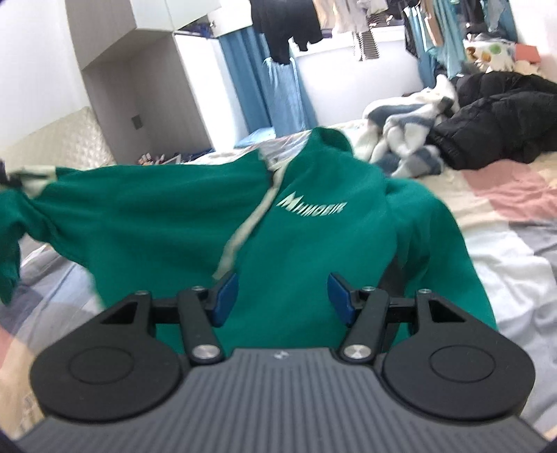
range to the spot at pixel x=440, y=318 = 7.4 centimetres
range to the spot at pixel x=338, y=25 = 124.4 centimetres
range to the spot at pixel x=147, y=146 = 148.3 centimetres
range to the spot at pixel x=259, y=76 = 190.9 centimetres
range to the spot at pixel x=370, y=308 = 7.9 centimetres
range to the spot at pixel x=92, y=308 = 37.4 centimetres
